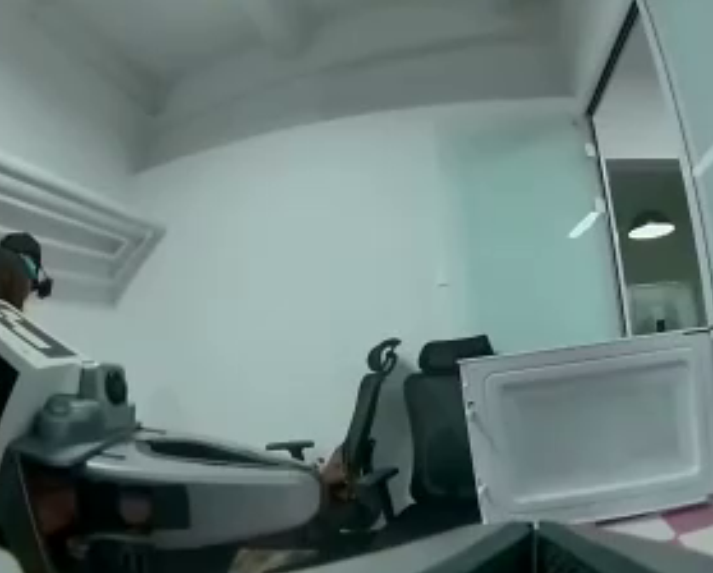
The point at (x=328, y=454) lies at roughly 79in from the camera.
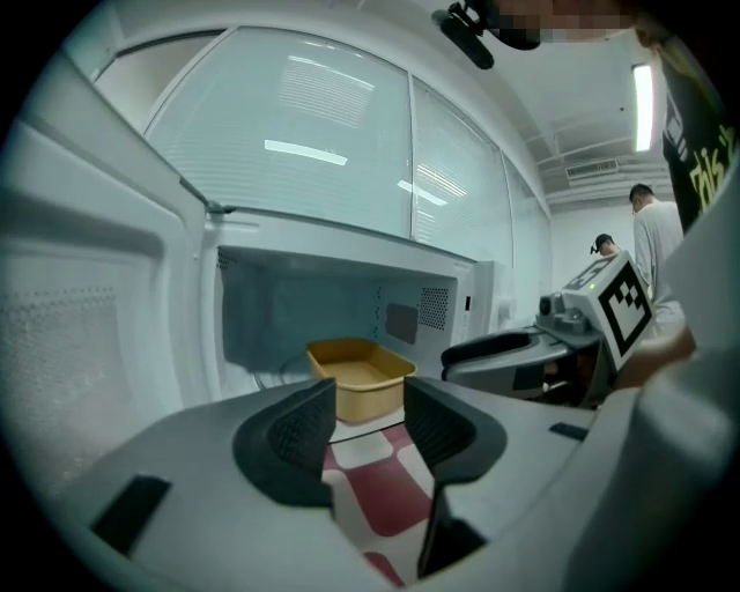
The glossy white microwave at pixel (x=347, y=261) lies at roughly 7in from the camera.
